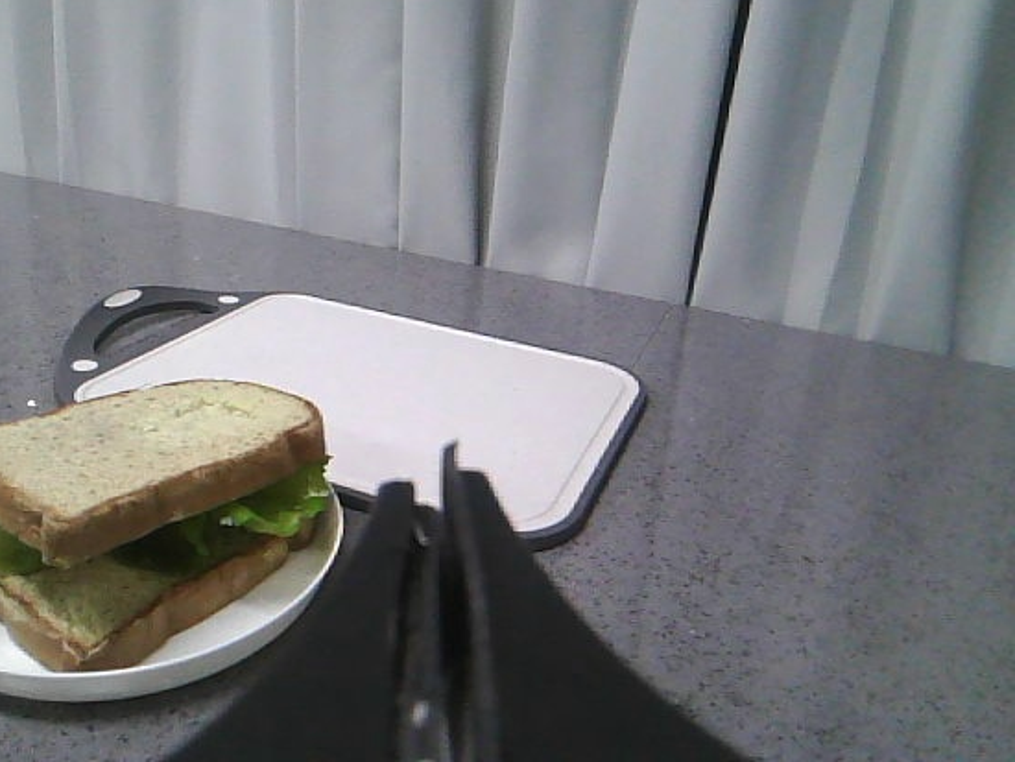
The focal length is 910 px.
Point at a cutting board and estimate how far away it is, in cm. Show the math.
Pixel: (537, 419)
Opposite edges: (70, 339), (611, 464)
Apparent size = sqrt((611 - 70)**2 + (464 - 339)**2) = 555 px
Physical size ~ 35.6 cm
Distance = focal length * physical size / apparent size = 910 * 35.6 / 555 = 58.4 cm
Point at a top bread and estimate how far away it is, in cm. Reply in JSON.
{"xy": [82, 476], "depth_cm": 34.2}
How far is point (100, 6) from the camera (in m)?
0.955
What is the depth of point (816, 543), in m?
0.456
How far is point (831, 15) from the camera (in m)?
0.693
